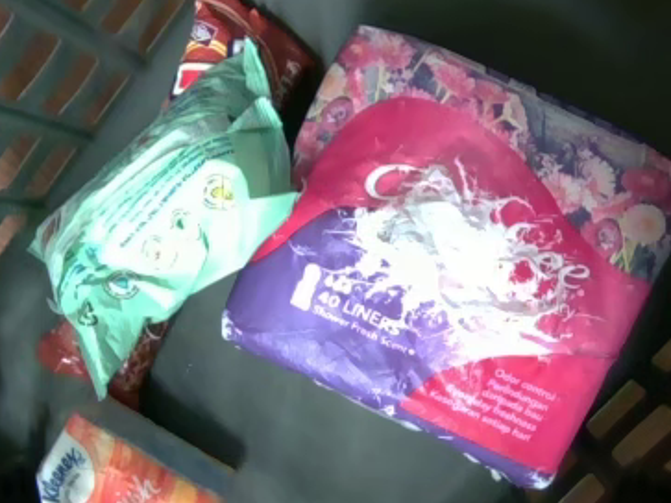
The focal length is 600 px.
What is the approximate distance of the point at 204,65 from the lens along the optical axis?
0.774 feet

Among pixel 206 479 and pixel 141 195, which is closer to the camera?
pixel 141 195

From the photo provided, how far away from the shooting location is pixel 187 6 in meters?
0.24

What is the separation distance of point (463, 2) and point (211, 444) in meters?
0.22

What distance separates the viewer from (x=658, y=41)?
244 millimetres

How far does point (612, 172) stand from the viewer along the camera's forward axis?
0.20 metres

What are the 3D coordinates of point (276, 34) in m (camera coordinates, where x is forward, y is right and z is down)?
(0.245, -0.024, -0.087)

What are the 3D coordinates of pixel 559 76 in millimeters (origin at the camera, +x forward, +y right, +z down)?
(248, 91, -71)

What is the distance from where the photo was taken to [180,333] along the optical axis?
26.8 cm

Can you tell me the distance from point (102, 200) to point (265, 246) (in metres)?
0.06

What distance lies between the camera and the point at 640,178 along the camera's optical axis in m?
0.20

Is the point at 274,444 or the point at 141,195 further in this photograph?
the point at 274,444

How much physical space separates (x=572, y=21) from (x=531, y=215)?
9.9 centimetres

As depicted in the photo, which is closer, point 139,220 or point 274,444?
point 139,220

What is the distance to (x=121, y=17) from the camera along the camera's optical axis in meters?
0.21

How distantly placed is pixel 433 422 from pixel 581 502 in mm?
64

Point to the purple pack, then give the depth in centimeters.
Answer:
(464, 296), 20.0 centimeters

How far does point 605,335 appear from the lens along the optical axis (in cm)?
20.3
